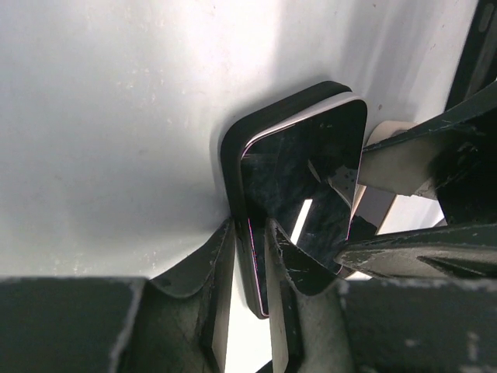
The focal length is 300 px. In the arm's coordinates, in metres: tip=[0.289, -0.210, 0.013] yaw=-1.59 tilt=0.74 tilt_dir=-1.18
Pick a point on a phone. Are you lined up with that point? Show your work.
Phone: pixel (303, 179)
Spot straight below the gripper: (247, 224)
Gap right in the image: about 0.028 m
Gap up in the image: about 0.021 m
Image right, in the arm's axes = (cos(yaw), sin(yaw)) = (cos(-1.59), sin(-1.59)) = (-0.019, -1.000)
Image up, in the arm's axes = (-sin(yaw), cos(yaw)) = (1.000, -0.019)
Move = gap right * image right + gap up * image up = 0.028 * (-0.019, -1.000) + 0.021 * (1.000, -0.019) = (0.020, -0.028) m
Goal = tip + move = (0.289, -0.210) + (0.020, -0.028) = (0.309, -0.238) m
Length of the move = sqrt(0.020^2 + (-0.028)^2) = 0.034 m
Lined up (within 0.02 m)? 0.034 >= 0.02, so no
